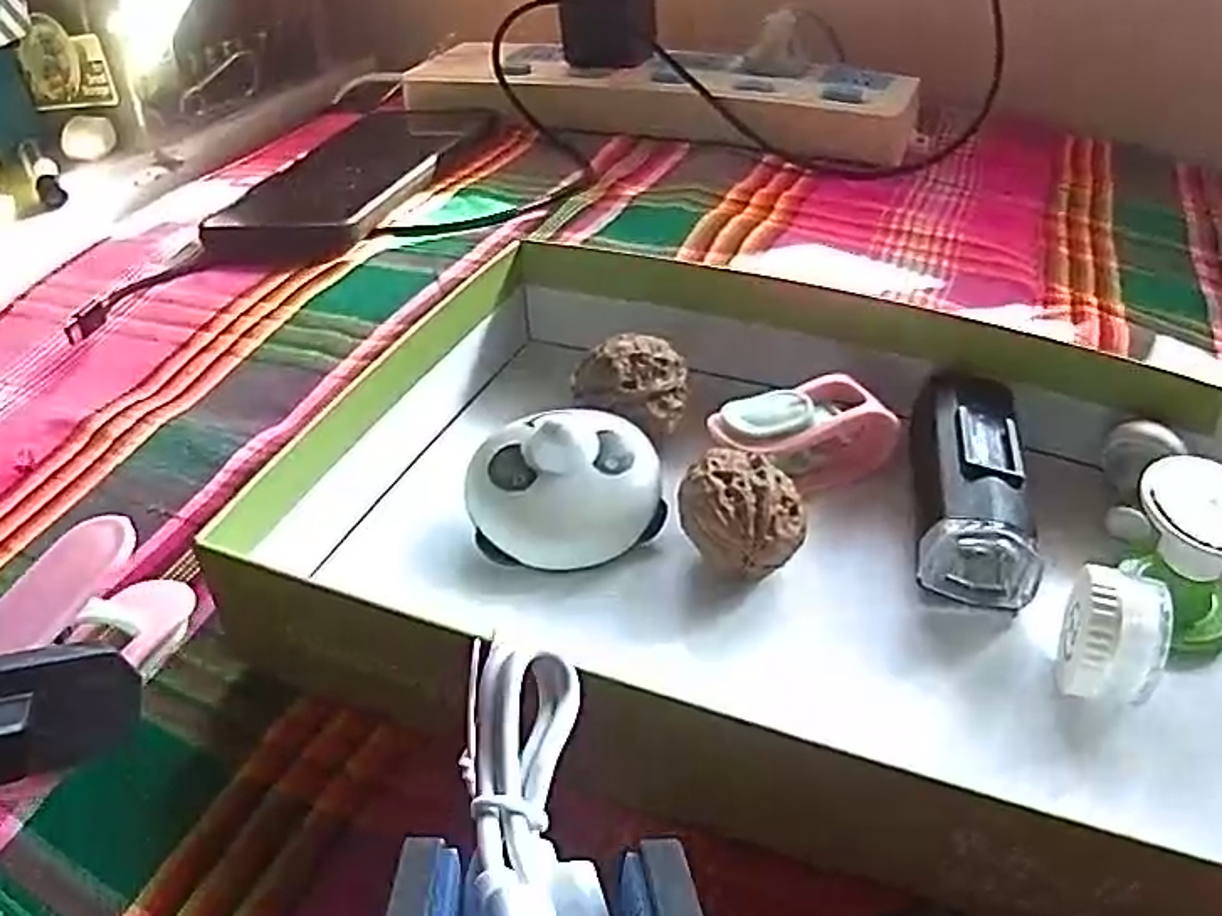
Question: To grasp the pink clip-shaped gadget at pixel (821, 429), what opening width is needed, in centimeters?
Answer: 2.6 cm.

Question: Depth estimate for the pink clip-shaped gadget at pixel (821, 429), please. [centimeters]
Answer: 23.4 cm.

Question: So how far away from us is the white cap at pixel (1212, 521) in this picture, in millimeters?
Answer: 183 mm.

